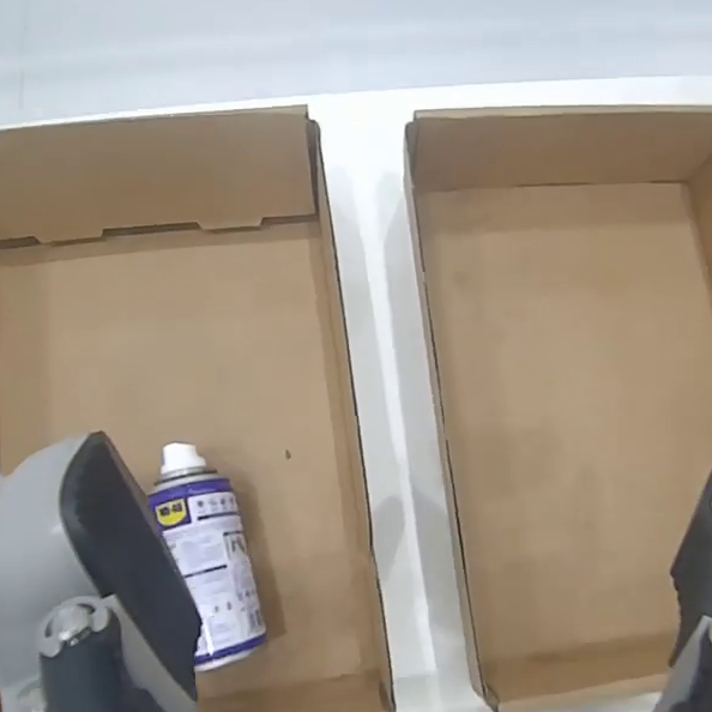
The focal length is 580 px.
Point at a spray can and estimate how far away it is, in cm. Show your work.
Position in the image: (193, 501)
Edges: (176, 443), (236, 659)
Size in the image = sqrt((236 - 176)^2 + (659 - 443)^2) = 224 px
Real size ≈ 11.3 cm
Distance from the camera = focal length * real size / size in the image = 580 * 11.3 / 224 = 29.3 cm
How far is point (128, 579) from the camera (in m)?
0.098
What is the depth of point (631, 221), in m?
0.390
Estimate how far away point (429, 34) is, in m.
1.412
